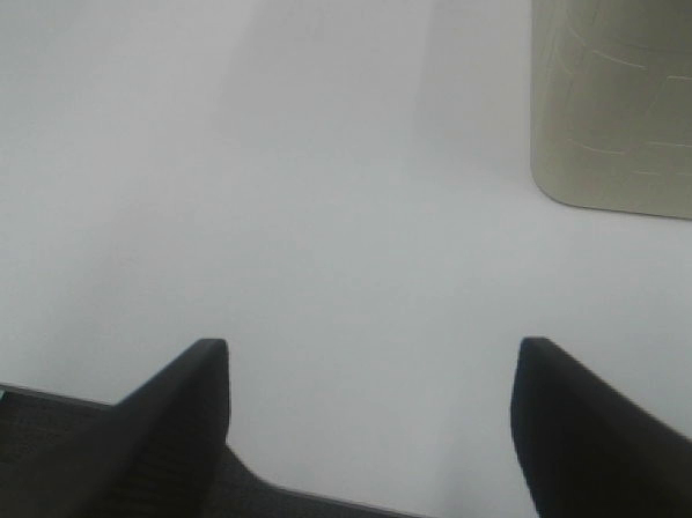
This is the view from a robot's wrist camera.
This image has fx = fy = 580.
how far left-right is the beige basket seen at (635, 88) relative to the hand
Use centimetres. Right: 14 centimetres
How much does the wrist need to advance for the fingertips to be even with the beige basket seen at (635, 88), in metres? 0.20 metres
